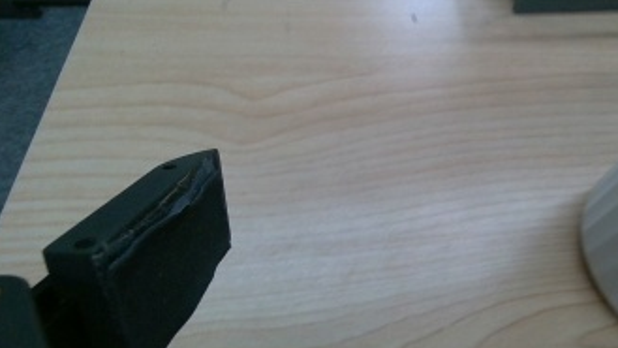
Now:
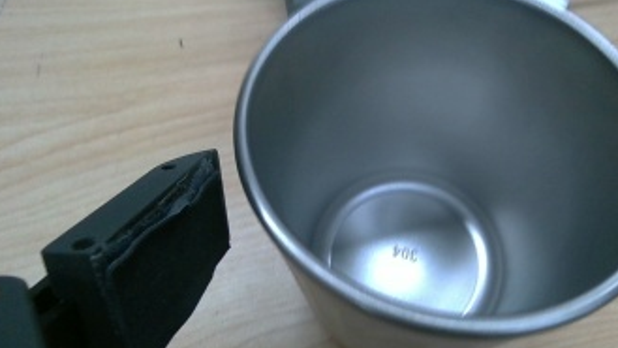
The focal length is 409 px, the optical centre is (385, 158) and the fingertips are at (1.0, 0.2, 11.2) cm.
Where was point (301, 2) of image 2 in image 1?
out of view
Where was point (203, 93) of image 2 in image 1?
[444, 68]
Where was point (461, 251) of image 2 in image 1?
out of view
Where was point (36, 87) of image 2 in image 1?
[289, 43]
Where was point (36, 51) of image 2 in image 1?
[283, 10]
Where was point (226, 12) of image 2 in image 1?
out of view
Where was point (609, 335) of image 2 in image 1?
out of view
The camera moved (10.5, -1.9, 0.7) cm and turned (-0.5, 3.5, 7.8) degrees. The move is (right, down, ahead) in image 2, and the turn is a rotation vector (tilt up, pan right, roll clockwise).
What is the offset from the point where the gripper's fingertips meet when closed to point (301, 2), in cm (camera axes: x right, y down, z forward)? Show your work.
Match in image 1: out of view, so can't triangulate
Depth by eye ~ 23.0 cm
Right of the camera = (x - centre x) * depth / focal length = (301 - 385) * 23.0 / 409 = -4.7 cm
Down from the camera = (y - centre y) * depth / focal length = (2 - 158) * 23.0 / 409 = -8.8 cm
Offset = (right, down, depth) - fingertips = (-4.7, -8.8, 23.0) - (1.0, 0.2, 11.2) = (-5.7, -9.0, 11.8) cm
Would closing now pinch that exact spot? no
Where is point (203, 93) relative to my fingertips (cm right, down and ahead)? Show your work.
Match in image 1: (444, 68)
Lens distortion: small
Corrected for the turn = (444, 68) rotated by (0.5, -3.5, -7.8) degrees = (406, 59)
Parallax in x = 406 - 203 = 203 px
Pixels from centre = 406 - 385 = 21 px
Depth = (focal length * move right - pixels from centre * move ahead) / parallax = (409 * 10.5 - 21 * 0.7) / 203 = (4294.5 - 14.7) / 203 = 4279.8 / 203 = 21.1 cm
Right of the camera = (x - centre x) * depth / focal length = (203 - 385) * 21.1 / 409 = -9.4 cm
Down from the camera = (y - centre y) * depth / focal length = (93 - 158) * 21.1 / 409 = -3.4 cm
Offset = (right, down, depth) - fingertips = (-9.4, -3.4, 21.1) - (1.0, 0.2, 11.2) = (-10.4, -3.6, 9.9) cm
Would closing now pinch that exact spot? no
